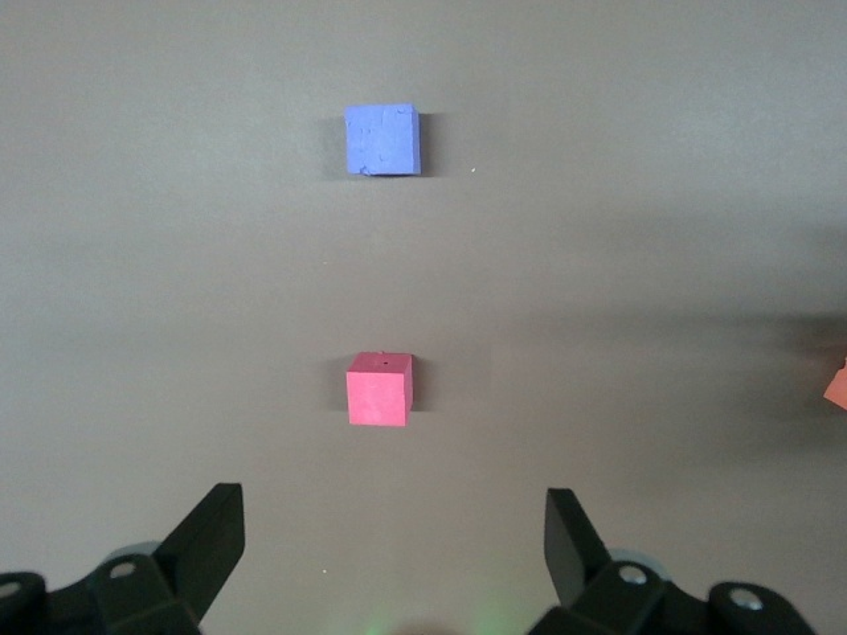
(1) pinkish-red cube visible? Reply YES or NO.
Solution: YES.
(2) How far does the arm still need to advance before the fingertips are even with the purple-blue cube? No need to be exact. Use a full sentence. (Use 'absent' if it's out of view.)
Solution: The axial distance from the jaws to the purple-blue cube is 310 mm.
